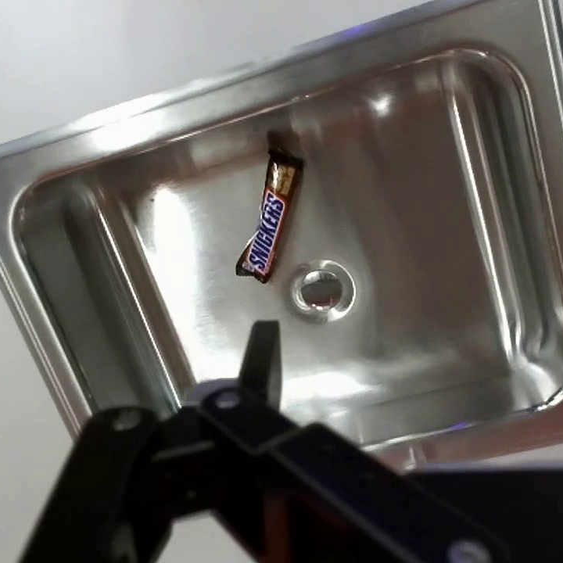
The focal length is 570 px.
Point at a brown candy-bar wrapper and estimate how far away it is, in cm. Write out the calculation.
Pixel: (285, 169)
Edge pixels: (252, 276), (288, 154)
Apparent span = √((288 - 252)² + (276 - 154)²) = 127 px
Real span ≈ 12.5 cm
Depth = focal length · real span / apparent span = 570 · 12.5 / 127 = 56.1 cm
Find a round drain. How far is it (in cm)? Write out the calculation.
Pixel: (323, 292)
Edge pixels: (294, 280), (352, 300)
Apparent span = √((352 - 294)² + (300 - 280)²) = 61 px
Real span ≈ 6.2 cm
Depth = focal length · real span / apparent span = 570 · 6.2 / 61 = 57.9 cm
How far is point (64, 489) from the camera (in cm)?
9.2
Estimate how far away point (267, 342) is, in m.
0.143
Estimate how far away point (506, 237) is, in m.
0.534
